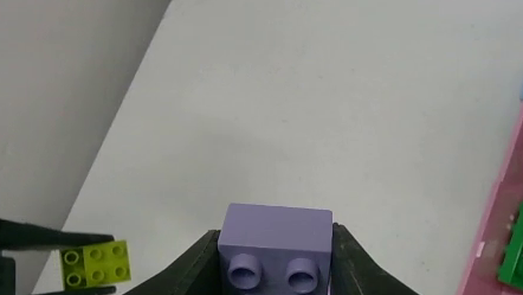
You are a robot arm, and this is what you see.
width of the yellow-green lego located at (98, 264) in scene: 0.029 m
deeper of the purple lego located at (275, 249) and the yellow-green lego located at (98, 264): The yellow-green lego
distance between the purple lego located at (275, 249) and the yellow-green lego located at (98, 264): 0.268 m
